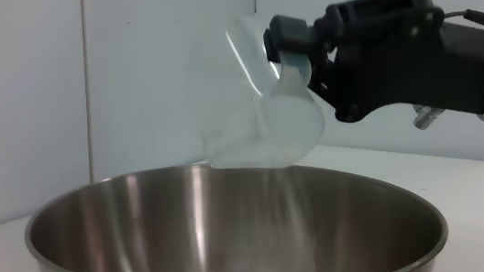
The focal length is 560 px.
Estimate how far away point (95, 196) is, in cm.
34.4
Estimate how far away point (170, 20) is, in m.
0.78
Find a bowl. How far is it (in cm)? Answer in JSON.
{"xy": [232, 261], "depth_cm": 38.1}
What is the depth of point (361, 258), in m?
0.34
